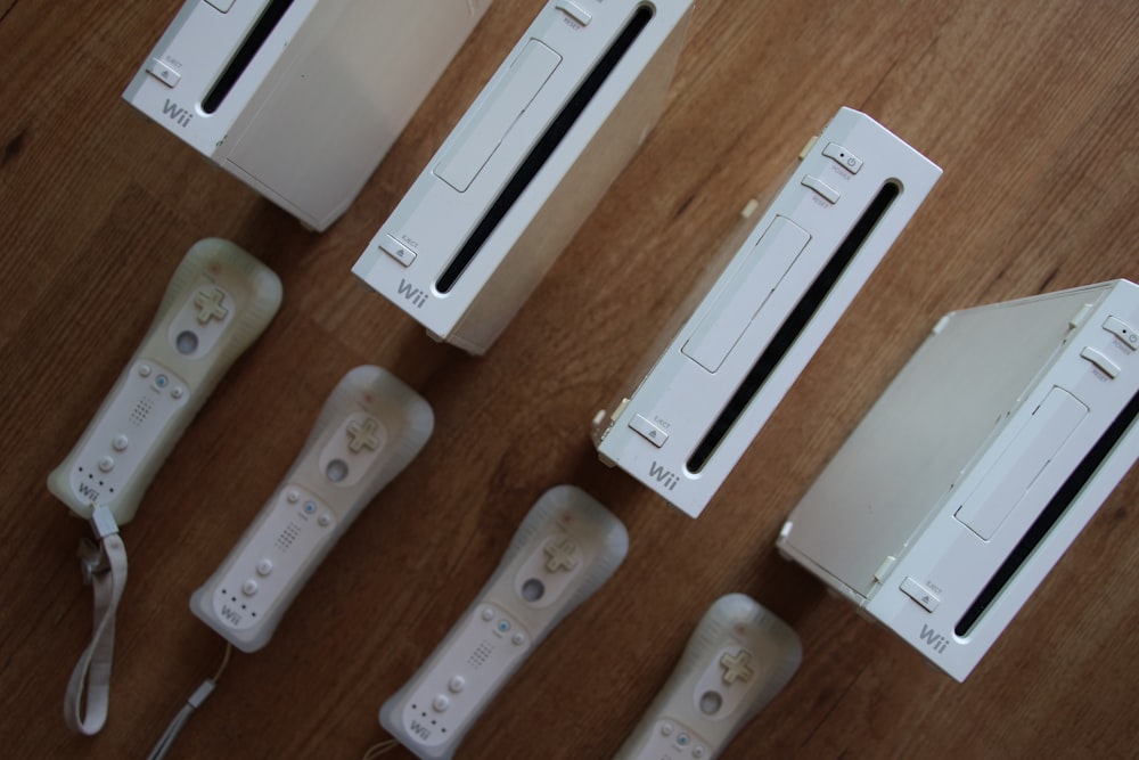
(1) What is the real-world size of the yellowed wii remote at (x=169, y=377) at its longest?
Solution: 6.2 inches
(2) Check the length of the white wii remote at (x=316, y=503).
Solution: 6.1 inches
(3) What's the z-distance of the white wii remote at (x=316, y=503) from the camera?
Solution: 22.4 inches
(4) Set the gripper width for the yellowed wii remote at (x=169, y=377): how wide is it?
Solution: 1.6 inches
